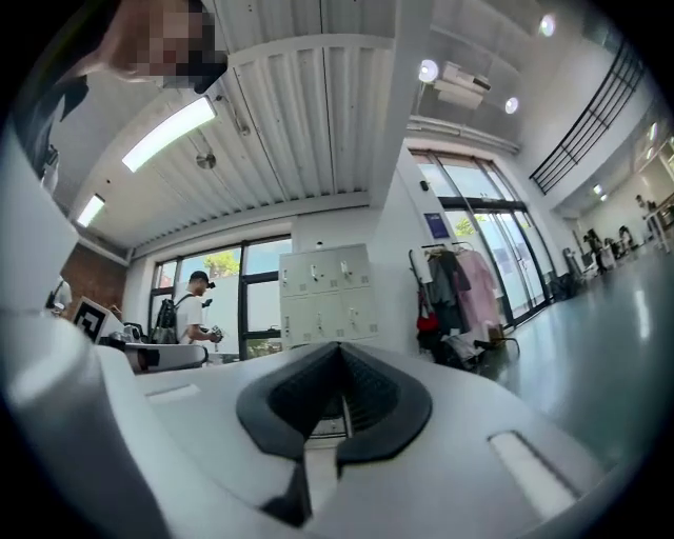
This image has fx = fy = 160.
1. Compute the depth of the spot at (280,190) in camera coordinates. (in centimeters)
Somewhere near 206.8 centimeters.
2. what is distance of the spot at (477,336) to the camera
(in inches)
Maybe 60.1 inches.
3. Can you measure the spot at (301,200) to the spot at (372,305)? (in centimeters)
Close to 185.0 centimeters.
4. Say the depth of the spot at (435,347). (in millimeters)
The spot at (435,347) sits about 1395 millimeters away.
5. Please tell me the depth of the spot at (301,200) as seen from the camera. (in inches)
About 90.5 inches from the camera.
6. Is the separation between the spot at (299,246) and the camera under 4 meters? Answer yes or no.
Yes.
